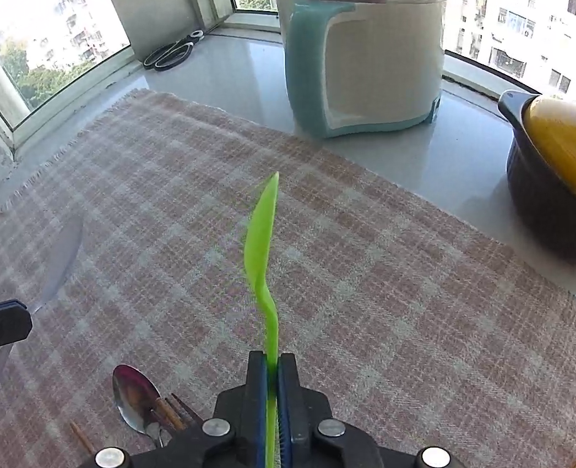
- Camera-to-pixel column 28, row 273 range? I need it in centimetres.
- 27.8 cm
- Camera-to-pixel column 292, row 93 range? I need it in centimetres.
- 26.4 cm
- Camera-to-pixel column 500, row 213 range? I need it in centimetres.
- 25.6 cm
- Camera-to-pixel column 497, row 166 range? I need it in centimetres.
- 29.0 cm
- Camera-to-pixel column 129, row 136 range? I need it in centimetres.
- 38.3 cm
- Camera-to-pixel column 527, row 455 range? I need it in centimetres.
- 14.3 cm
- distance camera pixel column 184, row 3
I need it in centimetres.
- 51.7 cm
